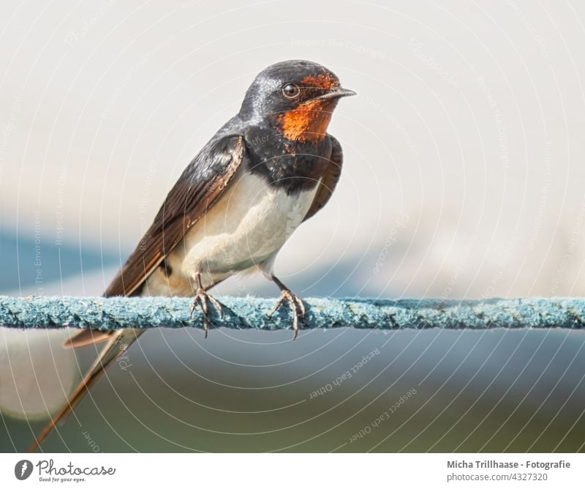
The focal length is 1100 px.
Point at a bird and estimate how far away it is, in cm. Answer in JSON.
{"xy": [232, 206], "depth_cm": 31.0}
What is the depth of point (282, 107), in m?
0.310
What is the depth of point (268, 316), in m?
0.281
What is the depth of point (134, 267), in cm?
32.1
